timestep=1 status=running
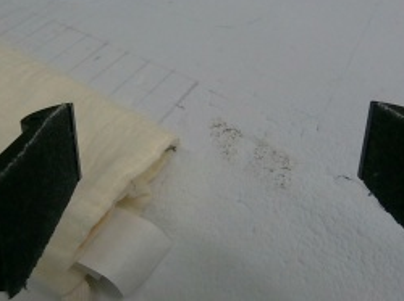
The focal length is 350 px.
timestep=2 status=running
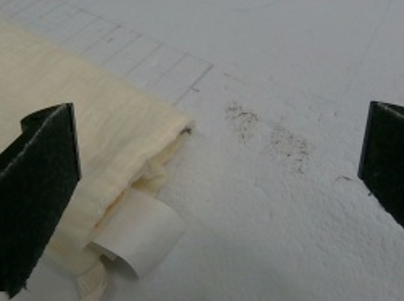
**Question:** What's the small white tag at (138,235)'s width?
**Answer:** It measures about 30mm.

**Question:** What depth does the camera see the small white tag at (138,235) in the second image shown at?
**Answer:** Looks like 146mm.

